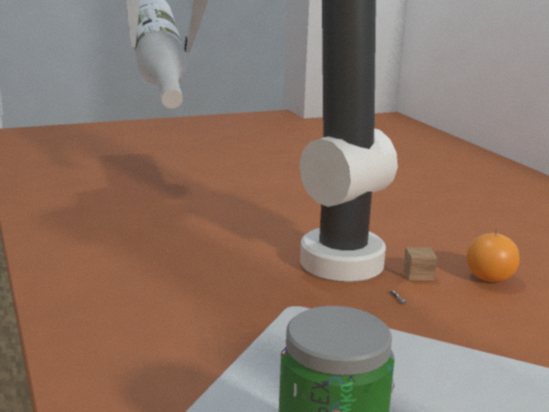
1. Which one is more in the foreground, the bottle at (160, 51) or the jar at (336, 362)?
the jar
2. If you measured straight from the spot at (314, 270) to the block at (419, 263) with a ruler, what would you get?
133 mm
3. Depth of the block at (419, 263) from the viewer?
926 mm
4. Hey, which is nearer the camera, the spot at (135, 124) or the spot at (314, 270)?
the spot at (314, 270)
5. Give me the depth of the spot at (428, 228).
1103 mm
6. Measure the jar at (336, 362) to the bottle at (160, 51), straight line.
715 mm
7. How distant is the spot at (428, 228) from the spot at (228, 17)?
2149 mm
